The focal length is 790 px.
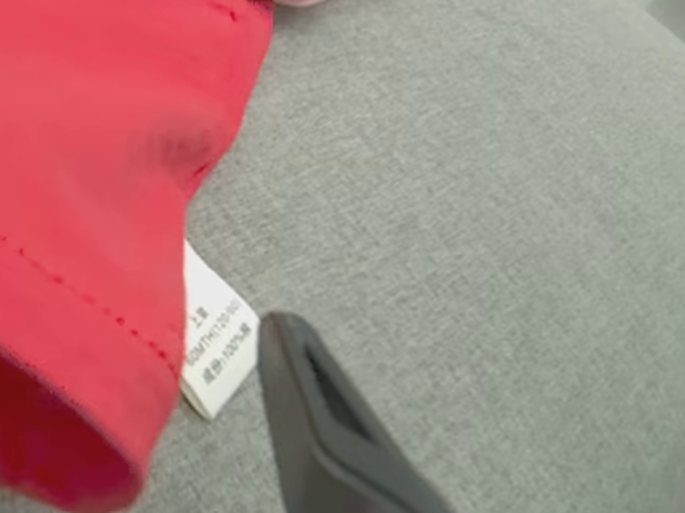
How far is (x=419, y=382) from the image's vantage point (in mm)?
188

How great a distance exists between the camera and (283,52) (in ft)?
0.783

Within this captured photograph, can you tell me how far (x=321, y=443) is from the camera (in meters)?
0.084

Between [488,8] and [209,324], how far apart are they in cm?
26.0

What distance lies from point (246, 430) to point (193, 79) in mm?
82

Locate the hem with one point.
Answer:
(77, 303)

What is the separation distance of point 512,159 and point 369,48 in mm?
58

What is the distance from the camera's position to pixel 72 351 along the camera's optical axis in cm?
7.5

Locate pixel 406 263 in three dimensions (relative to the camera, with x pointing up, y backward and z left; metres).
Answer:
(-0.002, -0.211, -0.015)

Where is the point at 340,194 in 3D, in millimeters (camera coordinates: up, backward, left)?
(16, -210, 1)

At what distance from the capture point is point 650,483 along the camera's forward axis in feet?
0.779

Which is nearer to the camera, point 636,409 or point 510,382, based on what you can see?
point 510,382

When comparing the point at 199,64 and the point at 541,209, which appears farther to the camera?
the point at 541,209

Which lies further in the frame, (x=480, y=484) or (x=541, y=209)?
(x=541, y=209)

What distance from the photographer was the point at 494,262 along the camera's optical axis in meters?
0.238

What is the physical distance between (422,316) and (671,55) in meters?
0.343

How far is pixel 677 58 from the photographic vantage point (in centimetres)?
49.1

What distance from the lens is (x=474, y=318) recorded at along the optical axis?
21.7 centimetres
